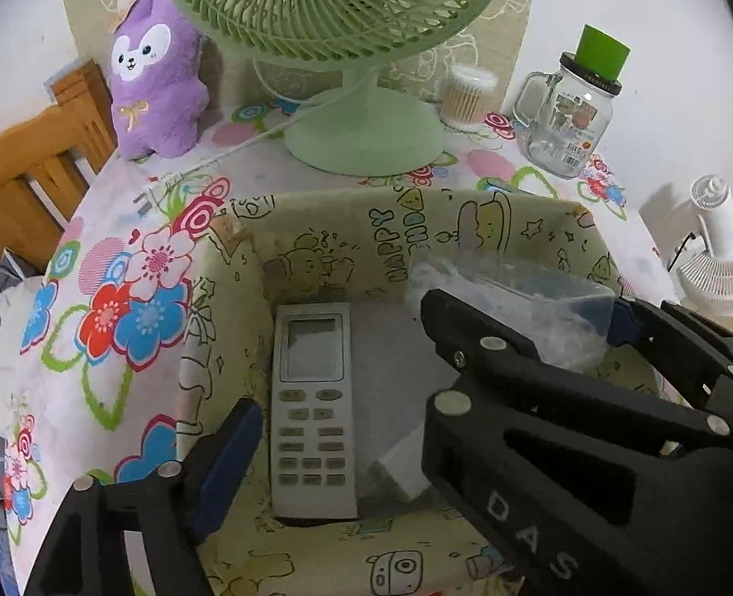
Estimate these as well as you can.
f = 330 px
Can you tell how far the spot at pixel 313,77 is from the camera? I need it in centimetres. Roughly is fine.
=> I'd say 35 centimetres.
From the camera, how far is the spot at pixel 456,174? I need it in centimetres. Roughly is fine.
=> 30 centimetres from the camera.
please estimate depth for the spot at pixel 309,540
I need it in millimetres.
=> The spot at pixel 309,540 sits about 104 millimetres away.
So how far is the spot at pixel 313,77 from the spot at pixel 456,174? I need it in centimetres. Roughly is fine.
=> Looks like 23 centimetres.
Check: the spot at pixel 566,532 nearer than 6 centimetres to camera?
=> yep
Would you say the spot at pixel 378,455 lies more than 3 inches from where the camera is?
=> yep
